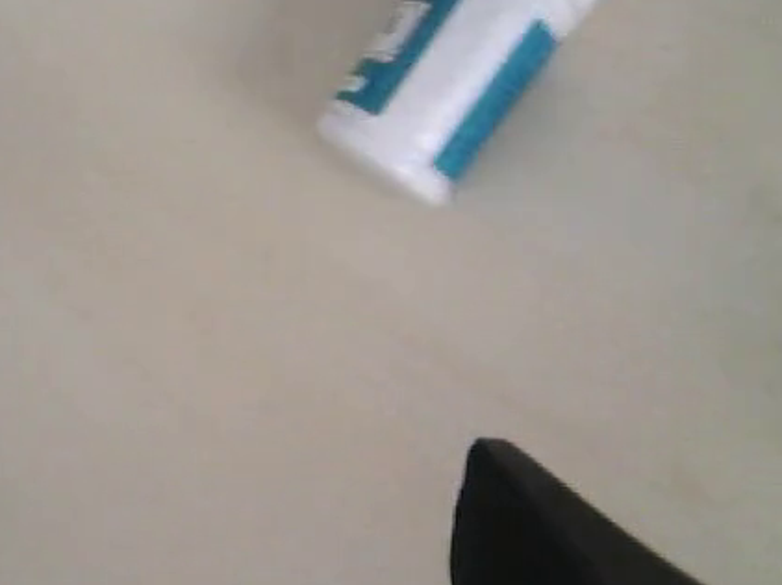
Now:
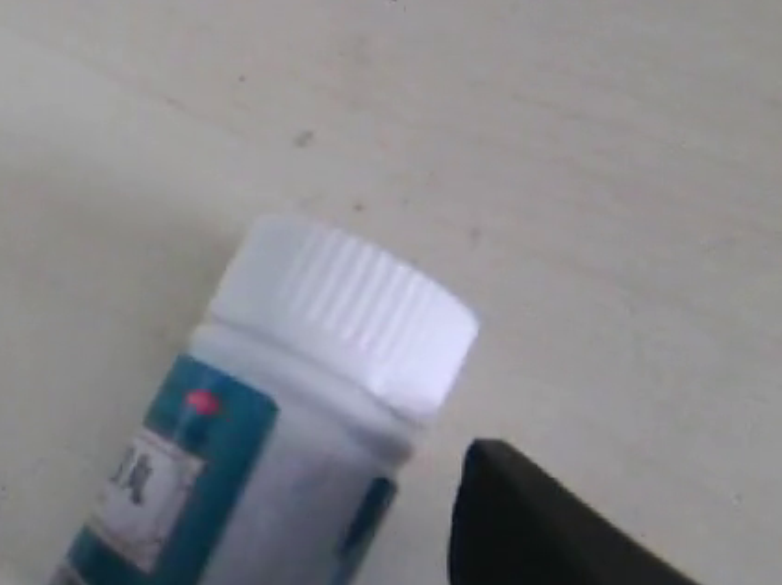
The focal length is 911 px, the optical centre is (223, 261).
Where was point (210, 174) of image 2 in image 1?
out of view
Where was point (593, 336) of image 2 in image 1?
out of view
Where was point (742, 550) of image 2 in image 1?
out of view
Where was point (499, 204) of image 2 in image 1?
out of view
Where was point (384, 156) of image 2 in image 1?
out of view
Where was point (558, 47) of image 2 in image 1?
out of view
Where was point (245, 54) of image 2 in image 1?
out of view
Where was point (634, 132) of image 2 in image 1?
out of view
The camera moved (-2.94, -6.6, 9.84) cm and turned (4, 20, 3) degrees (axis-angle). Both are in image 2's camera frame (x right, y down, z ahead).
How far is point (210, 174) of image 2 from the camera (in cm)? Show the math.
In image 1: out of view, so can't triangulate
Depth ≈ 17.9 cm
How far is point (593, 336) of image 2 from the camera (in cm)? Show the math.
In image 1: out of view, so can't triangulate
Depth ≈ 15.0 cm
